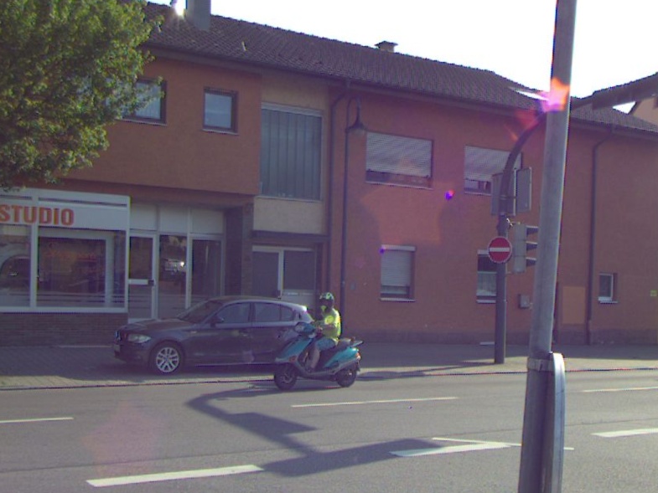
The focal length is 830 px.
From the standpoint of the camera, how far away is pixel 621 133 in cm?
2853

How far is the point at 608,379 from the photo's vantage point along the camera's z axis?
51.9ft

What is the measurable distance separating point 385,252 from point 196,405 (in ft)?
44.6

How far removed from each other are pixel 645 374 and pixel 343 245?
8.76m

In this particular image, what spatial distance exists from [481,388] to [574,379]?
2.97 meters

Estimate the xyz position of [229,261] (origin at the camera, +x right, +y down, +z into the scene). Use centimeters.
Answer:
(-263, 40, 2160)

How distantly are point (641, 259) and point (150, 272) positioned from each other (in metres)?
17.4

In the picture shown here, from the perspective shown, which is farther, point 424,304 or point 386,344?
point 424,304

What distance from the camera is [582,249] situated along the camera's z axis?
27.6 metres

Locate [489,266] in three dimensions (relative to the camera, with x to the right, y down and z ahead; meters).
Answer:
(4.97, 0.63, 25.71)

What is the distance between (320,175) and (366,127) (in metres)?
2.11

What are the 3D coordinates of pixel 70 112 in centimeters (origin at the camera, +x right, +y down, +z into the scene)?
(-451, -224, 1447)

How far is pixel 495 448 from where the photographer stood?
8192mm

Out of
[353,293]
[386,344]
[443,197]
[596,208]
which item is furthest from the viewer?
[596,208]

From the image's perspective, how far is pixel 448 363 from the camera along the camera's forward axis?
17.8 meters

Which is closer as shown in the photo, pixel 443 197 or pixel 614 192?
pixel 443 197

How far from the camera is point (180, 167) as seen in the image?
19980mm

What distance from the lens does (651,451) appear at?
8.33 m

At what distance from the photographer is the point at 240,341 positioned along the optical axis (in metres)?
15.8

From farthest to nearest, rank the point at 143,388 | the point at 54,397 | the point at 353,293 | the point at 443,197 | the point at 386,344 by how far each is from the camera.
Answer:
the point at 443,197 > the point at 353,293 > the point at 386,344 > the point at 143,388 > the point at 54,397

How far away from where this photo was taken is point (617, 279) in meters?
28.3

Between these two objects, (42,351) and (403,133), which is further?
(403,133)

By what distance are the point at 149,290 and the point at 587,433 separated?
13880 mm
